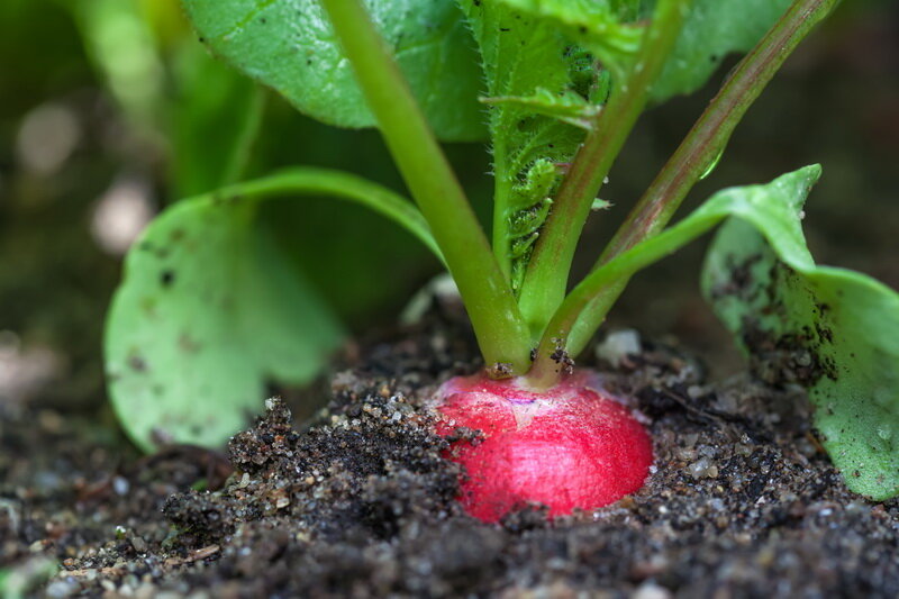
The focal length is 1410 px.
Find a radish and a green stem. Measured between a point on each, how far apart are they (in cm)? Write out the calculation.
Radish: pixel (542, 445), depth ≈ 16.2 cm
Green stem: pixel (341, 191), depth ≈ 19.3 cm
Difference across the image ≈ 4.0 cm
Depth difference = 19.3 − 16.2 = 3.1 cm
Total distance = √(difference across the image² + depth difference²) = √(4.0² + 3.1²) = 5.1 cm
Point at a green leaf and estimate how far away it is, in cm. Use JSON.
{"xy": [223, 310], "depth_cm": 21.1}
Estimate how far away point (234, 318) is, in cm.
21.4
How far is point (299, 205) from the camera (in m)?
0.235
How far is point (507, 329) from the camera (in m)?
0.167
